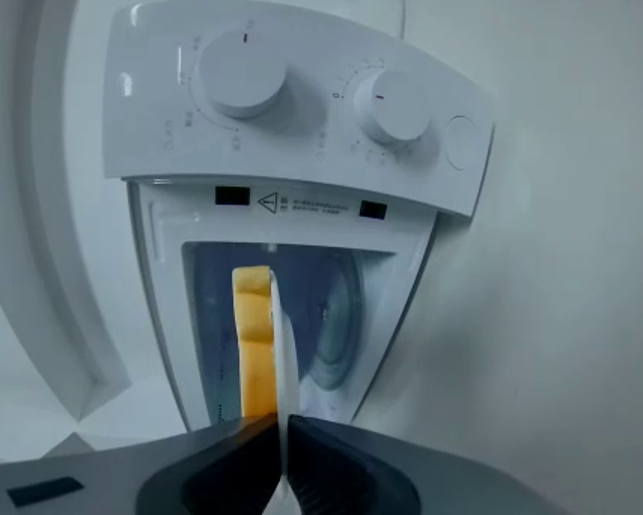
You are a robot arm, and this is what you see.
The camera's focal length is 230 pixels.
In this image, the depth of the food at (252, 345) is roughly 11 cm.
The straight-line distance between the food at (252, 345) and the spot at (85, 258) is 56 cm.
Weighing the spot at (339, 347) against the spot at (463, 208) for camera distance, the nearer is the spot at (463, 208).
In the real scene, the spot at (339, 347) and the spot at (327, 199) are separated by 22 cm, point to point.
